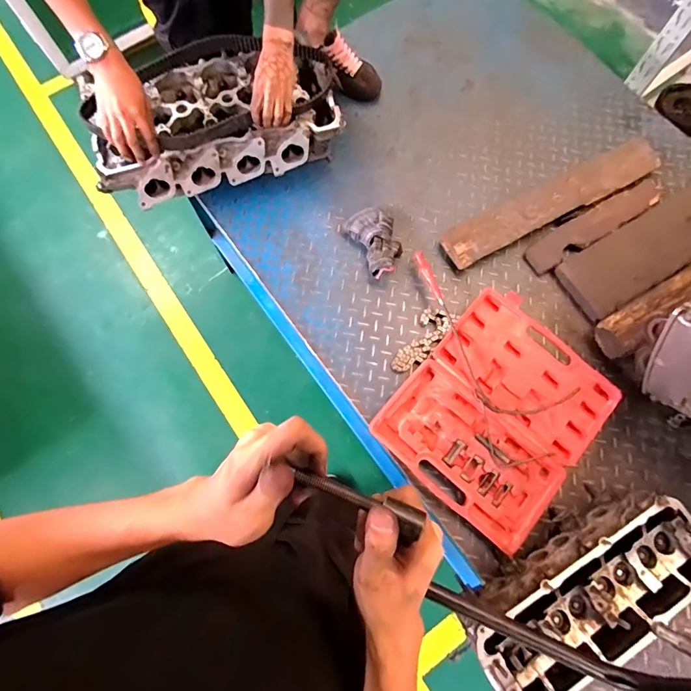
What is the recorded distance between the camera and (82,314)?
164.7cm

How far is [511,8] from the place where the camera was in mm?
1077

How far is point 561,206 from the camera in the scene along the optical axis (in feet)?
2.991

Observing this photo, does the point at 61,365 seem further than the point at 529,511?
Yes

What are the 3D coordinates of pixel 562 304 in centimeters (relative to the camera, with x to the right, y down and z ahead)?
(47.9, -9.0, 88.2)

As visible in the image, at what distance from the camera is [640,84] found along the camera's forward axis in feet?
5.160

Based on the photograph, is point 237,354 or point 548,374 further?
point 237,354

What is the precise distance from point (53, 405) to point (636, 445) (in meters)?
1.912

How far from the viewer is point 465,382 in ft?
2.579

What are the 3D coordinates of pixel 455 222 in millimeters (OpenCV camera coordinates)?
(259, -289, 935)

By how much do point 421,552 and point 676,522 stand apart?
23.67 inches

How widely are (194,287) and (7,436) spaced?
0.916 m

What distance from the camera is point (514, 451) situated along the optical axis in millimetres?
777

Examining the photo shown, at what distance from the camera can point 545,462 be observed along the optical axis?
76.4cm

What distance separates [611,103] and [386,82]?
22.90 inches

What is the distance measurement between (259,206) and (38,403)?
133.8 cm

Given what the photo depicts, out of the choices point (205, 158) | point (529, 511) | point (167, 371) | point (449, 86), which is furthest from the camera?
point (167, 371)

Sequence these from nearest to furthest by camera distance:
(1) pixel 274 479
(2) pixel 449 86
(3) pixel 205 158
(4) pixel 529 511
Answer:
(1) pixel 274 479 → (4) pixel 529 511 → (3) pixel 205 158 → (2) pixel 449 86

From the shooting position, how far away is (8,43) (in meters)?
1.819

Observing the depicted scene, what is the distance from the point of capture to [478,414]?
0.779m

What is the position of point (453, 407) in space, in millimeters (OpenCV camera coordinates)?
(213, 123, 790)

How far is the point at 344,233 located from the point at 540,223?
44.2 cm

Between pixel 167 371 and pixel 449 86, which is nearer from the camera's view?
pixel 449 86
